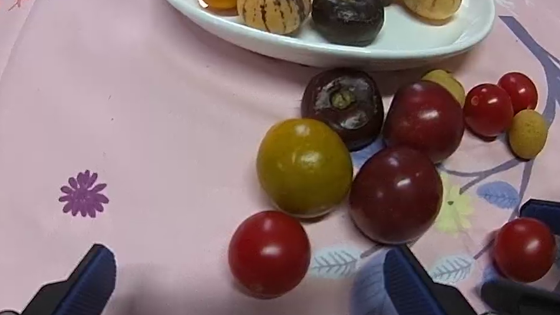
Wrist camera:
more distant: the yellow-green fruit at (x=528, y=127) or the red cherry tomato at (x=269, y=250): the yellow-green fruit
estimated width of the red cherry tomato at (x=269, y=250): 30 mm
